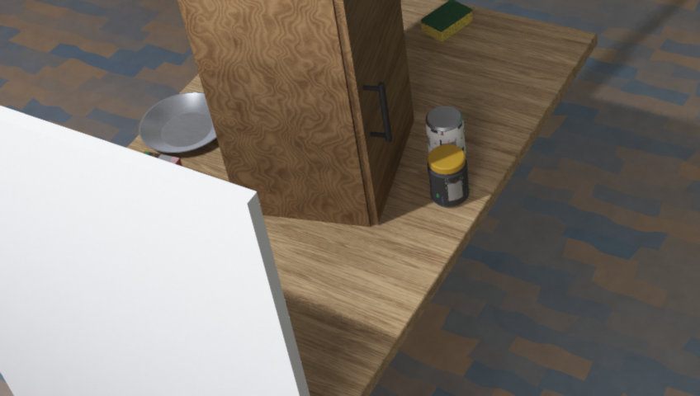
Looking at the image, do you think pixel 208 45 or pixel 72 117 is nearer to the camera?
pixel 208 45

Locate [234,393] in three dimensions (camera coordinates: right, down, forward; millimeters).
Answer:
(-166, 279, 1605)

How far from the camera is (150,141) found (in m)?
2.172

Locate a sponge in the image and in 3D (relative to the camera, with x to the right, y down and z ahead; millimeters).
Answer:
(446,20), at (199, -365, 2303)

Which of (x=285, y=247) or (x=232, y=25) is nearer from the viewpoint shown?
(x=232, y=25)

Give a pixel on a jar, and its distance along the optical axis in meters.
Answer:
(448, 176), 1.913 meters

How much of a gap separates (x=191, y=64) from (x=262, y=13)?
2.138 metres

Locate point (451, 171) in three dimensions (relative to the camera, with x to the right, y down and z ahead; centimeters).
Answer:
(17.2, -4.6, 190.6)

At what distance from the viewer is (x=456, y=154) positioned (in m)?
1.923

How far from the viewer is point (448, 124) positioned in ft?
6.363

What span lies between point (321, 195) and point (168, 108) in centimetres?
47.3

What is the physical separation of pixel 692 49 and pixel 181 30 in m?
1.715

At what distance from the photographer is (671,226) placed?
2993mm

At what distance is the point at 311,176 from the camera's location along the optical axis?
6.255 ft

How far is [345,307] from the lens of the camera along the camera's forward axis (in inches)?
72.42

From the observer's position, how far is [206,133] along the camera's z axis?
7.184 ft

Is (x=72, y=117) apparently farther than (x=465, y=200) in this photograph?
Yes

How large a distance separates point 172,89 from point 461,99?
67.79 inches

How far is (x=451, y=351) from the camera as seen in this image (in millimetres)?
2796
